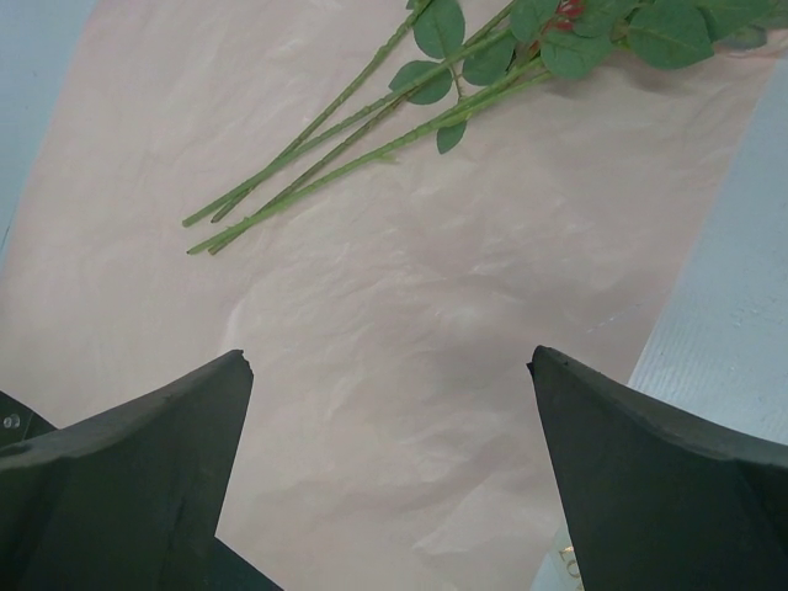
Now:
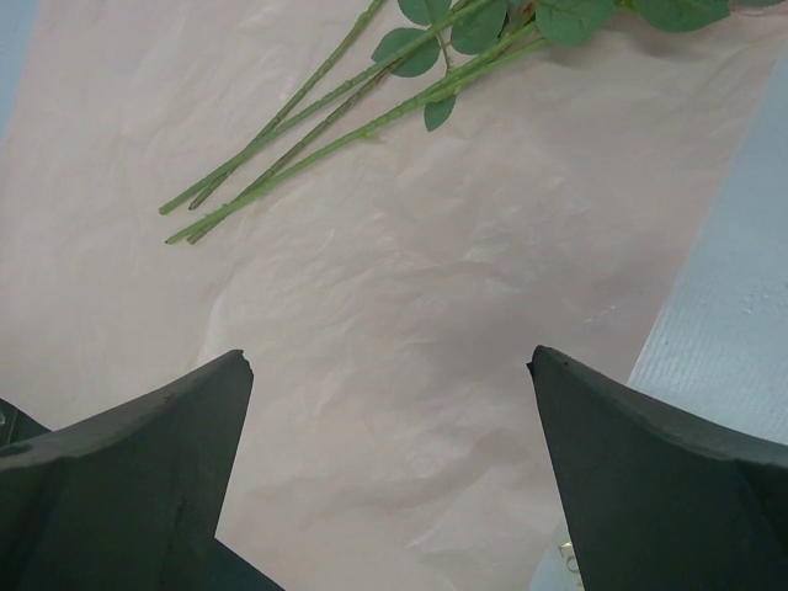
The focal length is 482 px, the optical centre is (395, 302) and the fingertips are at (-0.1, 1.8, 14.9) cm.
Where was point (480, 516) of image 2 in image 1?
[483, 519]
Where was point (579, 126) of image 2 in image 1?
[580, 152]
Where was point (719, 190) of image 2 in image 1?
[710, 211]
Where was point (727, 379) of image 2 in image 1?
[719, 389]
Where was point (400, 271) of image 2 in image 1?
[411, 283]
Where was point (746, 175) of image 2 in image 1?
[734, 198]
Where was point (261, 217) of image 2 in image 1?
[280, 230]
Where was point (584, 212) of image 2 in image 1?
[584, 230]
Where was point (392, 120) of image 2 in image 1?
[407, 142]
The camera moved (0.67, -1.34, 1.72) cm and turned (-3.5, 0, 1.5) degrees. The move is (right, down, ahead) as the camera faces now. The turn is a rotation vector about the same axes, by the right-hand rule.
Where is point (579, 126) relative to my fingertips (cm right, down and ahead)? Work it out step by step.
Match in image 1: (580, 152)
Lens distortion: small, but the parallax is too slight for a reliable depth
Depth by eye ~ 27.5 cm
Right of the camera = (x - centre x) * depth / focal length = (579 - 395) * 27.5 / 482 = 10.5 cm
Down from the camera = (y - centre y) * depth / focal length = (126 - 302) * 27.5 / 482 = -10.0 cm
Offset = (right, down, depth) - fingertips = (10.5, -10.0, 27.5) - (-0.1, 1.8, 14.9) = (10.6, -11.8, 12.6) cm
Between the fingers? no
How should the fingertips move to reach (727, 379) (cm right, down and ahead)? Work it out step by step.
Match in image 1: (719, 389)
Lens distortion: small
Without the rotation = (719, 389) rotated by (3.5, 0, -1.5) degrees = (718, 350)
Disparity in y = 350 - 379 = -29 px
Pixels from centre = 350 - 302 = 48 px
Depth = (focal length * move down - pixels from centre * move ahead) / disparity = (482 * (-1.34) - 48 * 1.72) / (-29) = (-645.88 - 82.56) / (-29) = -728.44 / (-29) = 25.1 cm
Right of the camera ~ 17.5 cm
Down from the camera ~ 4.1 cm
Offset = (right, down, depth) - fingertips = (17.5, 4.1, 25.1) - (-0.1, 1.8, 14.9) = (17.6, 2.3, 10.2) cm
Between the fingers? no
